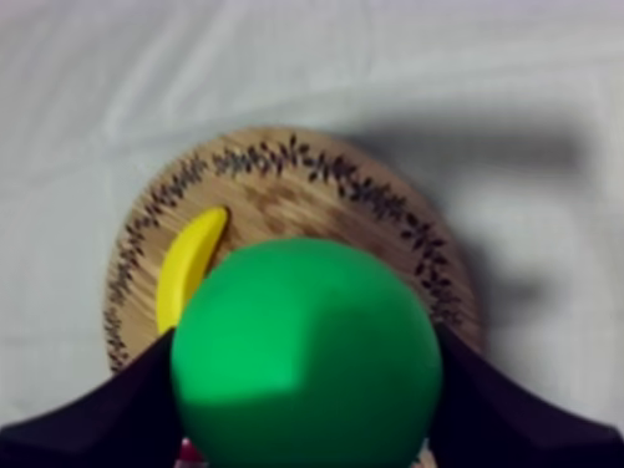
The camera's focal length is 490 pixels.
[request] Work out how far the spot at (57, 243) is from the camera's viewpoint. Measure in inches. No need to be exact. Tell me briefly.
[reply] From where the picture was taken, the spot at (57, 243) is about 17 in away.
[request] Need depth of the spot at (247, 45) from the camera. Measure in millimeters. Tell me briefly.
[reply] The spot at (247, 45) is at a depth of 348 mm.
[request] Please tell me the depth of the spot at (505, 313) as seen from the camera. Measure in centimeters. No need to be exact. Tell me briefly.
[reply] The estimated depth of the spot at (505, 313) from the camera is 28 cm.
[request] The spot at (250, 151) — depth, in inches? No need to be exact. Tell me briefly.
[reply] The spot at (250, 151) has a depth from the camera of 13 in.
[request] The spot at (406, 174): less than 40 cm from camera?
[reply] Yes.
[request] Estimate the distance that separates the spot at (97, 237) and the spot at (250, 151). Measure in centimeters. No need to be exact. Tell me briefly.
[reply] Going straight from the spot at (97, 237) to the spot at (250, 151) covers 18 cm.
